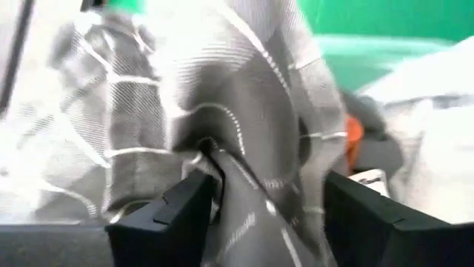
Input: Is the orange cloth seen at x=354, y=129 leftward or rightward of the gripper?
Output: Right, that's it.
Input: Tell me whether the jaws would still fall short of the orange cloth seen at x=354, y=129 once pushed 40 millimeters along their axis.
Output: no
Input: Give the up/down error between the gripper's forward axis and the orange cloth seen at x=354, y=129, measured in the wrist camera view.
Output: Looks like 15 millimeters up.
